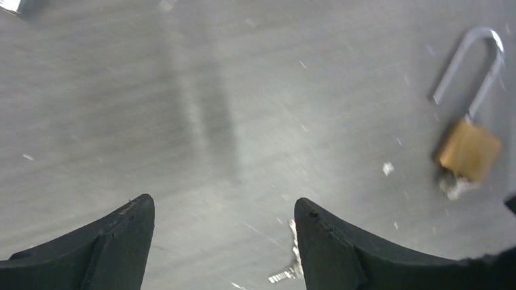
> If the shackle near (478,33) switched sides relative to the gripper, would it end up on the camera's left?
yes
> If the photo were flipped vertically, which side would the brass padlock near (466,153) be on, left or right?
right
